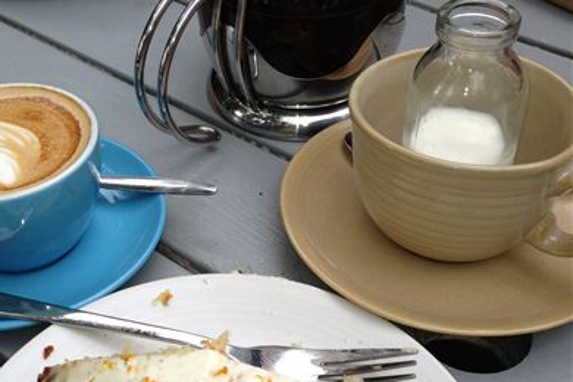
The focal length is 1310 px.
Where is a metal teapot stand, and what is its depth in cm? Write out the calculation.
Position in the image: (293, 102)
Endpoints: (222, 116), (378, 58)
Size in pixels = √((378 − 222)² + (116 − 58)²) = 166 px
Physical size ≈ 8.7 cm
Depth = focal length × physical size ÷ size in pixels = 1310 × 8.7 ÷ 166 = 68.7 cm
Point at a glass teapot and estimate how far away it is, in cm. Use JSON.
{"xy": [285, 3], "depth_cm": 63.3}
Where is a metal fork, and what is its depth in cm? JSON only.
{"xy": [279, 359], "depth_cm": 54.4}
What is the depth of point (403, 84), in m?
0.614
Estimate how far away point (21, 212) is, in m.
0.565
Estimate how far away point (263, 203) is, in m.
0.642
